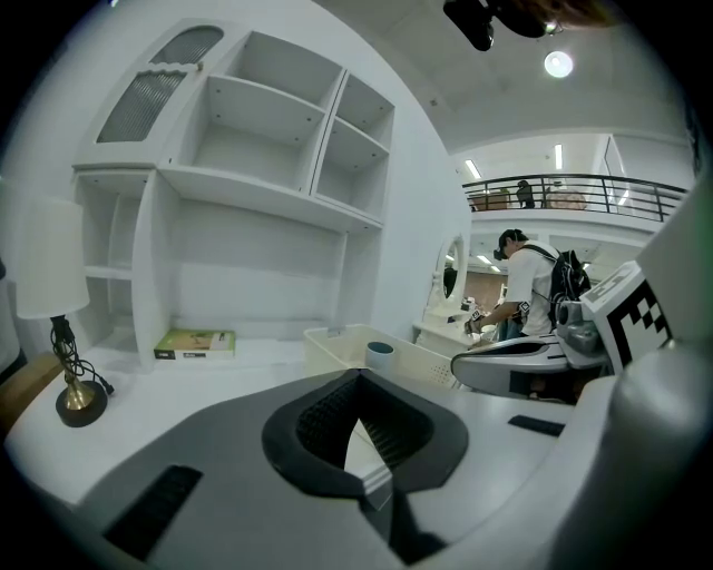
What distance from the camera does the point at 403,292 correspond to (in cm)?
111.7

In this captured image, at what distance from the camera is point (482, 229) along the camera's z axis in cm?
343.1

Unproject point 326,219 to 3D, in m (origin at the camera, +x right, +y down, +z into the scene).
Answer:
(-0.111, -0.251, 0.594)

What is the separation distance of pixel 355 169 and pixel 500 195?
458.4 cm

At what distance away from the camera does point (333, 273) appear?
79.3 centimetres

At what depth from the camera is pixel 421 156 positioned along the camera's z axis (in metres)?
1.031

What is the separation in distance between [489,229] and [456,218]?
2894 mm

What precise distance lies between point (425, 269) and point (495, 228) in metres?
3.592

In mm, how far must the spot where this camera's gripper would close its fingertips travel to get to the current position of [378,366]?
356

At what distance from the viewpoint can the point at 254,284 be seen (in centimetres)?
59.4

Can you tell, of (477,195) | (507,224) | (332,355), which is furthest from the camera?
(477,195)

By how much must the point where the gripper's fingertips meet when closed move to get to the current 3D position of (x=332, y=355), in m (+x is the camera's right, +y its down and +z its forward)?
(-0.058, 0.088, 0.220)

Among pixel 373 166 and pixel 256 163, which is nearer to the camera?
pixel 256 163

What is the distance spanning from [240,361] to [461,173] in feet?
18.604

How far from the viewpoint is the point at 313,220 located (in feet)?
2.069

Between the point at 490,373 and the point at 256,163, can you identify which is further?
the point at 256,163

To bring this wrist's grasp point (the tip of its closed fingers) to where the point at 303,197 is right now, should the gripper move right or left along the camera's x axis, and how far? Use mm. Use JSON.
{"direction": "left", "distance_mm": 153}

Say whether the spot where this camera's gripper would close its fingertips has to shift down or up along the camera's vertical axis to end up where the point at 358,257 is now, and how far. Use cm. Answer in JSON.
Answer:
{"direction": "up", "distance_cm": 18.0}

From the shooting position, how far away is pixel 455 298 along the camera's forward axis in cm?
159.5

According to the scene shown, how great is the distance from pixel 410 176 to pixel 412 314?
3.236 ft

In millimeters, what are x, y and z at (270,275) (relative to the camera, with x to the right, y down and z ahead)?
(-345, -47, 625)

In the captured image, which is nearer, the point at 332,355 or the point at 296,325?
the point at 332,355

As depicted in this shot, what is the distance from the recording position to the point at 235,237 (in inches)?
20.74

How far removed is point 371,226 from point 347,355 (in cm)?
47.3

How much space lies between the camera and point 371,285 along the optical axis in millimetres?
632

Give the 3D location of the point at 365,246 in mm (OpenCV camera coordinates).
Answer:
(37, -166, 672)

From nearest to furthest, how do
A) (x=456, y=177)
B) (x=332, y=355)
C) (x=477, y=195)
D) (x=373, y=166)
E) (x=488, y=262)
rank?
1. (x=332, y=355)
2. (x=373, y=166)
3. (x=456, y=177)
4. (x=477, y=195)
5. (x=488, y=262)
